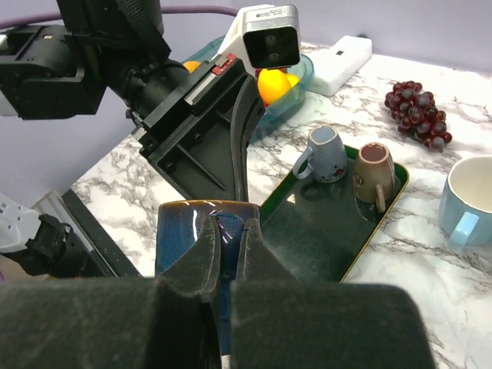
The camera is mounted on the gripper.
**Question:** How far must the jaws travel forward to reach the level of the dark tray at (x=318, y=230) in centimetres?
**Answer:** around 18.0 centimetres

**Question:** What is the remaining forward travel for the fingers to reach the mug at (x=465, y=205) in centimetres?
**Answer:** around 11.7 centimetres

**Question:** How far left/right must the TCP travel to sit in line with the mug at (x=465, y=205) in centimetres?
**Answer:** right by 25.3 centimetres

**Question:** Please estimate how far the brown cup lies ahead of the gripper tips along its pointing axis. (in centimetres)
**Answer:** around 21.0 centimetres

**Question:** Lateral shift needed to align the end effector with the brown cup in centimetres?
**Answer:** right by 19.0 centimetres

**Question:** Figure out whether the dark tray lies left or right of the hand.
**Answer:** right

